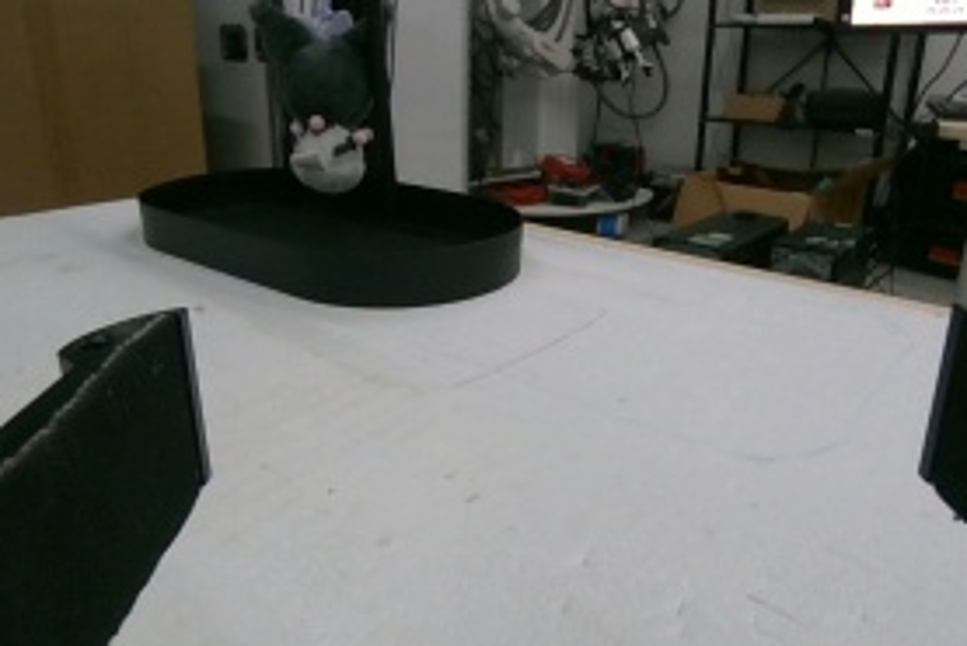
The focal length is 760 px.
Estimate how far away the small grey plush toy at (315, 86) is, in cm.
49.6
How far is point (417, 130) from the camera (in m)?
2.332
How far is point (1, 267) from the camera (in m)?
0.463
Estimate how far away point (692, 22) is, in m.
3.172
